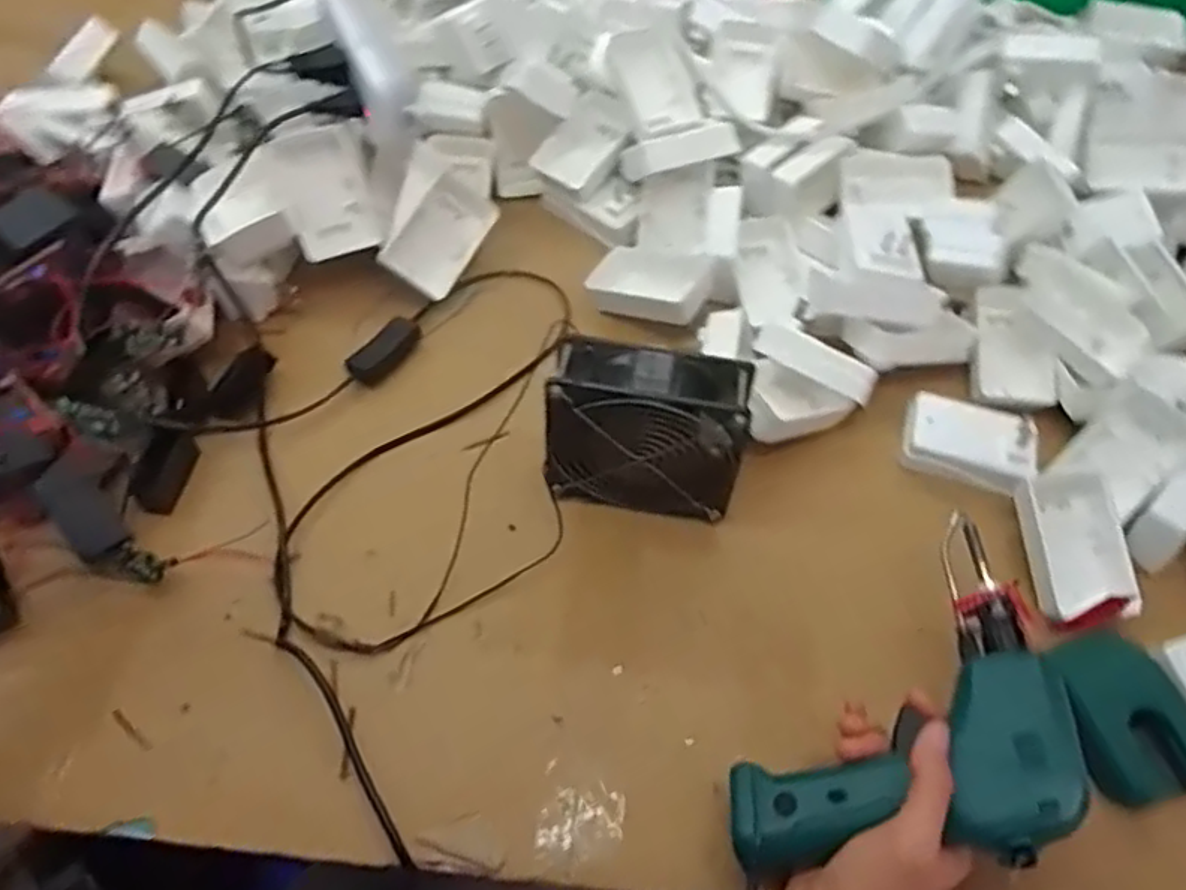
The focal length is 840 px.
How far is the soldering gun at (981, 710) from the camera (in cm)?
43.2
